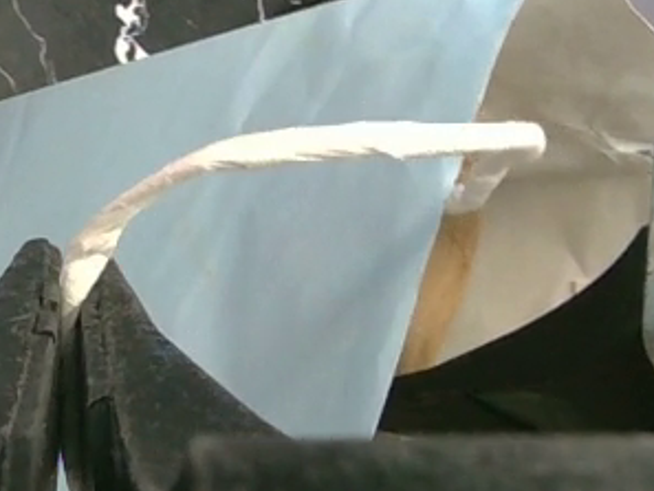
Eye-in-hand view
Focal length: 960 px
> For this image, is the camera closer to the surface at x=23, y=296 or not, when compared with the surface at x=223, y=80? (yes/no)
Yes.
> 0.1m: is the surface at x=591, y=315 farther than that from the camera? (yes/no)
Yes.
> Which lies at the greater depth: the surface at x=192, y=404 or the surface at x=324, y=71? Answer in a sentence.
I'd go with the surface at x=324, y=71.
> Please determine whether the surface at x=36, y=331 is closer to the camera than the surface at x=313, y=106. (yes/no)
Yes.
